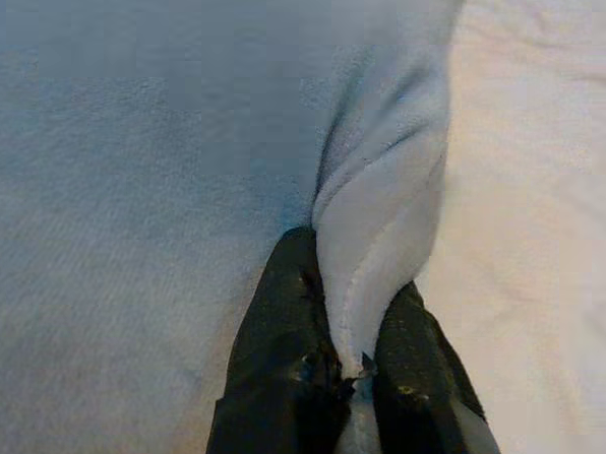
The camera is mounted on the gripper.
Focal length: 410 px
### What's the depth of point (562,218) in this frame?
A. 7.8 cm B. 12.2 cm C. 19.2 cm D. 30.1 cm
D.

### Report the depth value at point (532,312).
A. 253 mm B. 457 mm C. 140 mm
A.

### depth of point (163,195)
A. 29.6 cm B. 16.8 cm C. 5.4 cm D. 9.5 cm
D.

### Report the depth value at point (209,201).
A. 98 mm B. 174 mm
A.

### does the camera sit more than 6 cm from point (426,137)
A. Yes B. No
A.

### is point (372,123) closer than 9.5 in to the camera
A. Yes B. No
A.

